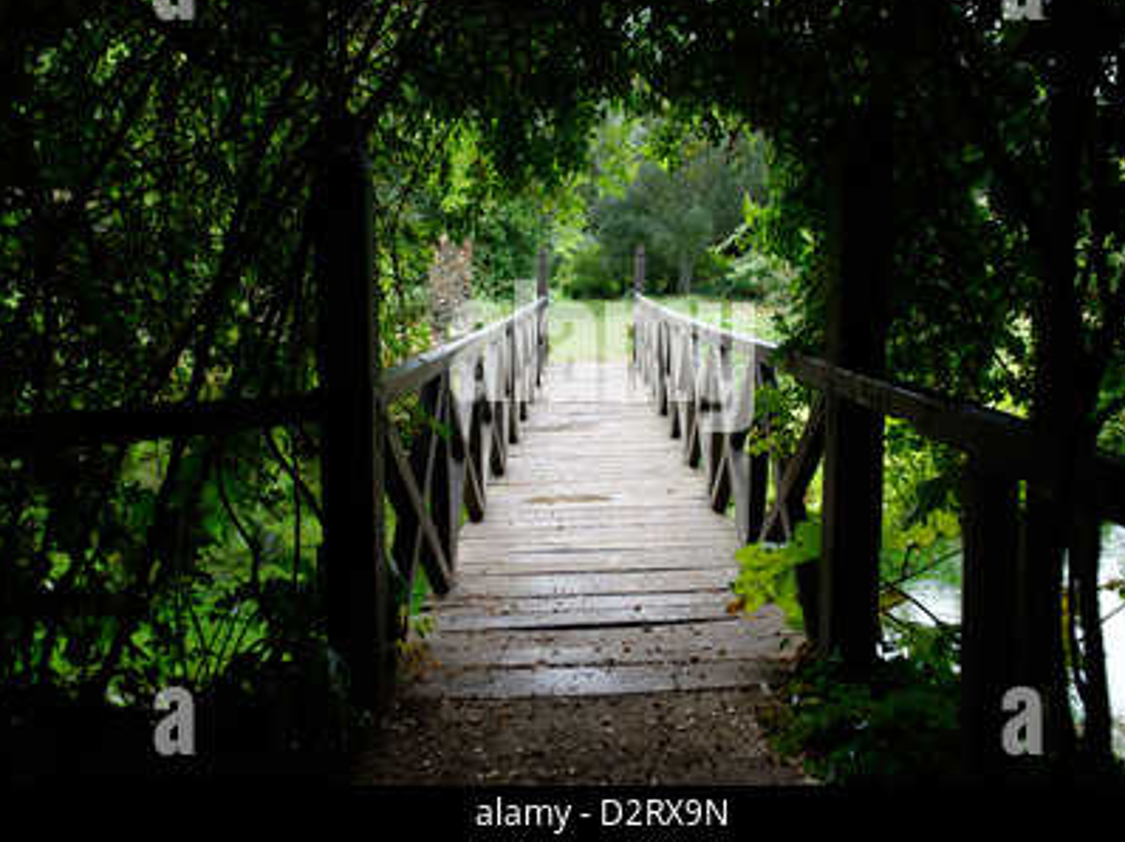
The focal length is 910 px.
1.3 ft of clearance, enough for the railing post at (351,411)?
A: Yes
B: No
A
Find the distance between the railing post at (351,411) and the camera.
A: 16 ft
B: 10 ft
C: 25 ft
B
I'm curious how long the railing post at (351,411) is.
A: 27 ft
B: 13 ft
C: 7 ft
C
